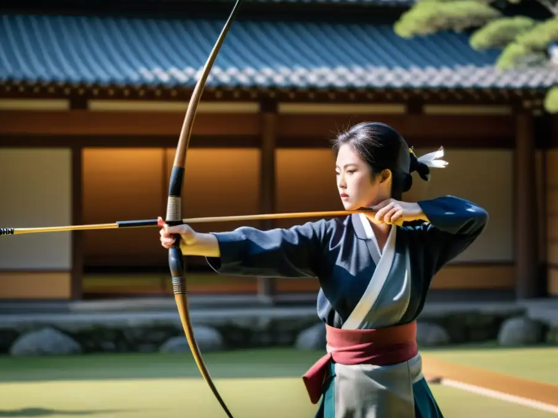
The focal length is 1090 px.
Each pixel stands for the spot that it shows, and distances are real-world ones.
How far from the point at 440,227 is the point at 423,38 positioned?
9.76 metres

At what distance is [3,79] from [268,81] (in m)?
2.56

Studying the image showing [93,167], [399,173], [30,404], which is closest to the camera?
[399,173]

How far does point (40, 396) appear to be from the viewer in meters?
7.98

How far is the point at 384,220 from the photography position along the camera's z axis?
328 centimetres

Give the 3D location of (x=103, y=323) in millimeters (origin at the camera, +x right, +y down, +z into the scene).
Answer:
(-1698, 1112, 10559)

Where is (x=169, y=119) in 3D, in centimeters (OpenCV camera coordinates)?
(-115, -95, 1150)

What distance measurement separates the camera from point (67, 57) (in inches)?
448

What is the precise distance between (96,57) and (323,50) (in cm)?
255

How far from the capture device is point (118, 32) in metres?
12.4

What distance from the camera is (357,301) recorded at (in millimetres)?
3384

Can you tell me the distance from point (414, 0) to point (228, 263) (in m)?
10.1

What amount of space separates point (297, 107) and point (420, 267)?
842 centimetres

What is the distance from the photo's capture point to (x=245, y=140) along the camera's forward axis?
11692 millimetres

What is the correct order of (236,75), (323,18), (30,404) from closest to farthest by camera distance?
(30,404) < (236,75) < (323,18)

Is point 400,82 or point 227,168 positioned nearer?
point 400,82

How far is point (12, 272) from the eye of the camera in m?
11.3

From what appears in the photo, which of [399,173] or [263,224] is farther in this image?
[263,224]

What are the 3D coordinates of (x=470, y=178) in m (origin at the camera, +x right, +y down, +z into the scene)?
(2.17, -0.35, 12.38)

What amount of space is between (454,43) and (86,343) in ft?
18.3

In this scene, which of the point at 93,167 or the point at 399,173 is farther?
the point at 93,167

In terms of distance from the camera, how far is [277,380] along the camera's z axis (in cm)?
870

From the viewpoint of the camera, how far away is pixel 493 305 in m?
11.5
